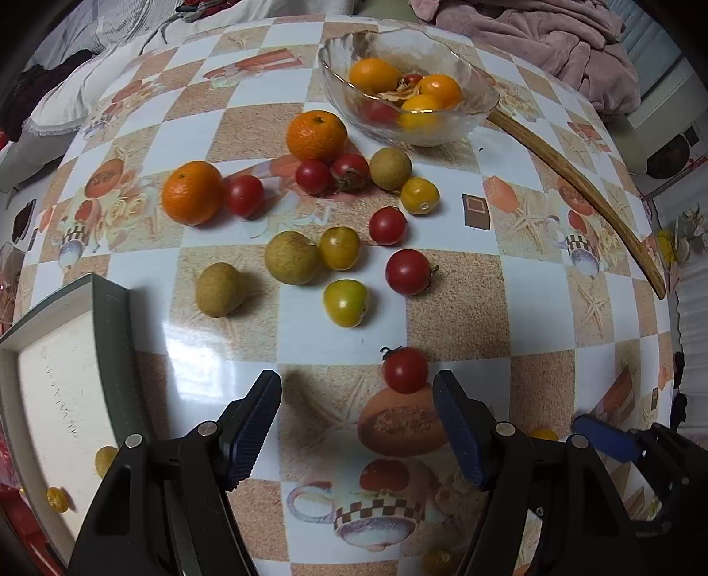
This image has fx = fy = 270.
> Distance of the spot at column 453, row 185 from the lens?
164 millimetres
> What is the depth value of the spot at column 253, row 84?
172 millimetres
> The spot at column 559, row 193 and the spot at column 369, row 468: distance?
258 millimetres
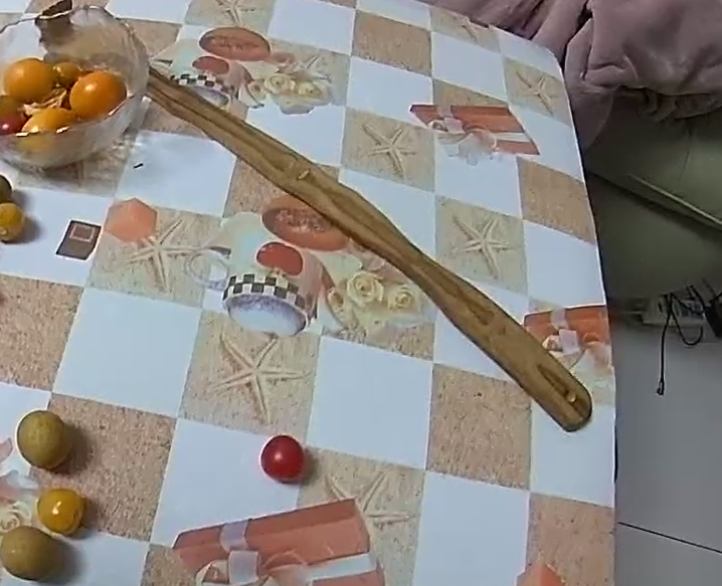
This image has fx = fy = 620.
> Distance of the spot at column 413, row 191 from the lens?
415 millimetres
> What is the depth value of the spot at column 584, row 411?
357 millimetres
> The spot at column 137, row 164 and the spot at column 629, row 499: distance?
1019 millimetres
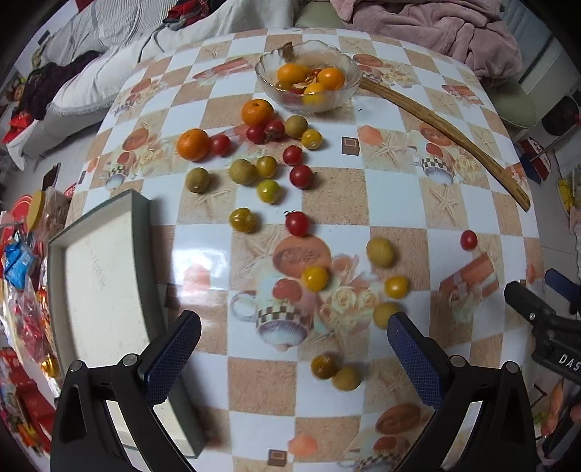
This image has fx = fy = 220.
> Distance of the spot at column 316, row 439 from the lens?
165 millimetres
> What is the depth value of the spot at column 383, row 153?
223 millimetres
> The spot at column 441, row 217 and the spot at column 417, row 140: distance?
104 millimetres
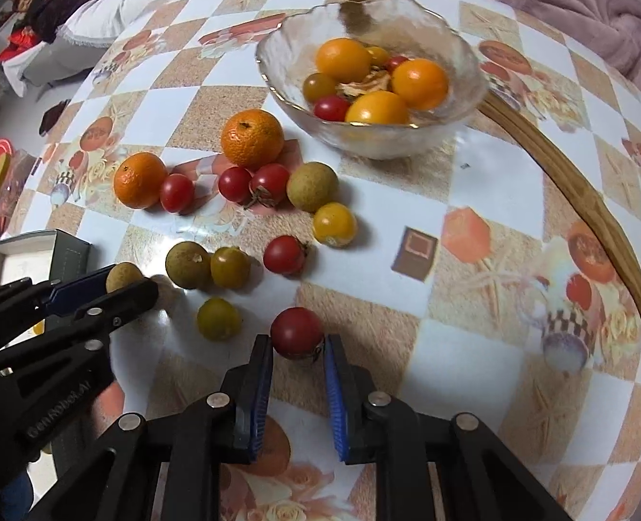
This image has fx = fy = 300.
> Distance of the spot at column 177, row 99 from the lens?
201 millimetres
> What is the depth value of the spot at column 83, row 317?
99 millimetres
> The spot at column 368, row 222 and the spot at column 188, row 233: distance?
107 millimetres
